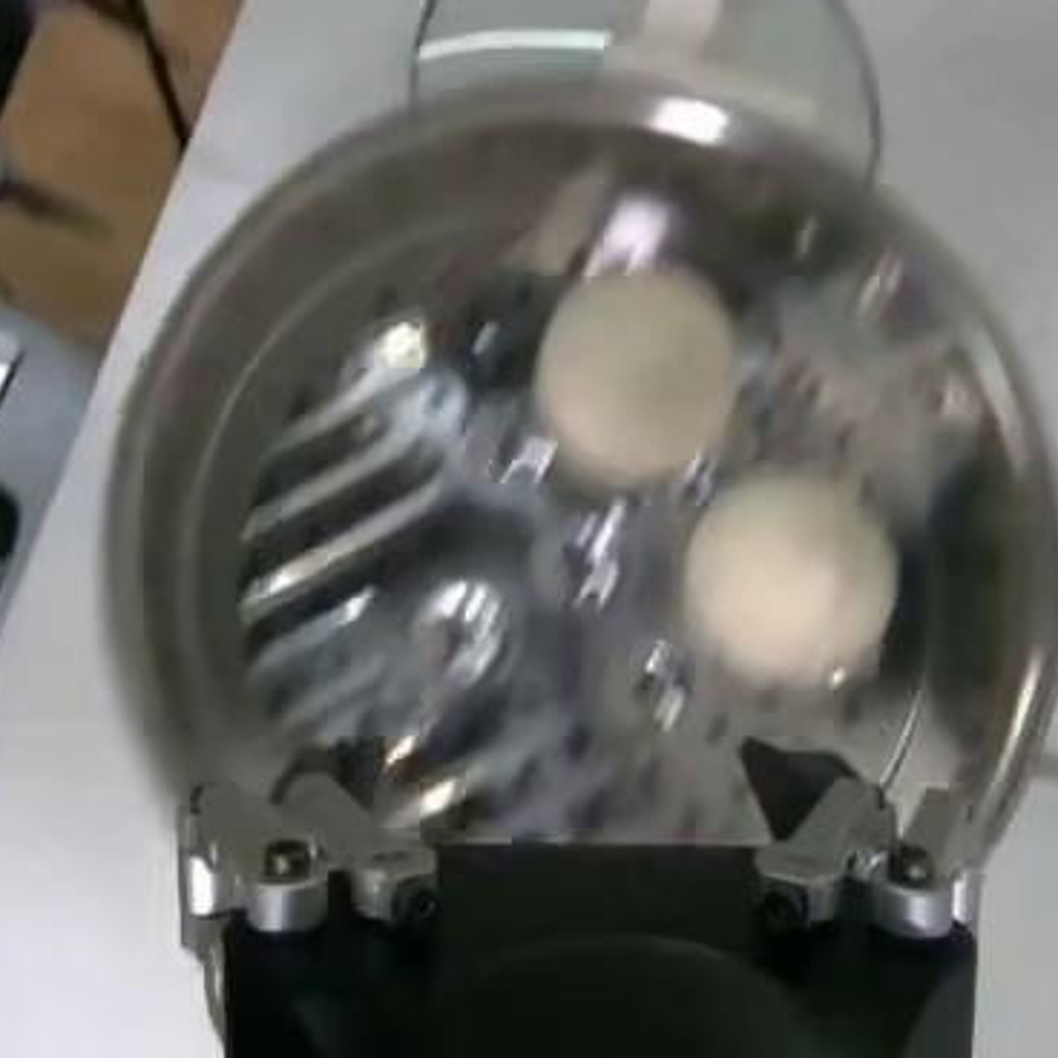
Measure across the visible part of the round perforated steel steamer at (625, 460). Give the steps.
Real span: about 29.4 cm
Endpoints: (121, 446), (1052, 472)
Span in the image = sqrt((1052 - 121)^2 + (472 - 446)^2) = 931 px
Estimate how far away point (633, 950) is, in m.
0.138
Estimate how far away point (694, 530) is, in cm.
35.6
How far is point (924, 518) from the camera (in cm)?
35.2
